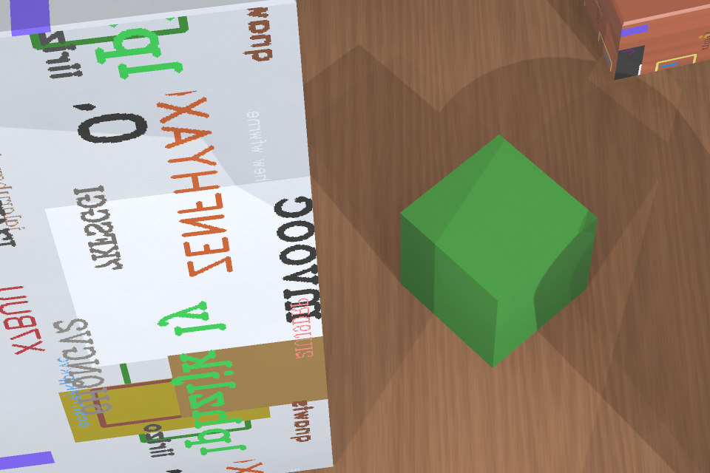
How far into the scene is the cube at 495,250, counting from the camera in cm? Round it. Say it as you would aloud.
Fifty-three centimetres.

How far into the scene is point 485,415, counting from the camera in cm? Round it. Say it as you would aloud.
Fifty-four centimetres.

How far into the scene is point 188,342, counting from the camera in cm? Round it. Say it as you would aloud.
Forty-seven centimetres.

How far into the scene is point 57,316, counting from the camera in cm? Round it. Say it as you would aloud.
Forty-five centimetres.

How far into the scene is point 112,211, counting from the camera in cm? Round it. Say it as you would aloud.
Forty-one centimetres.

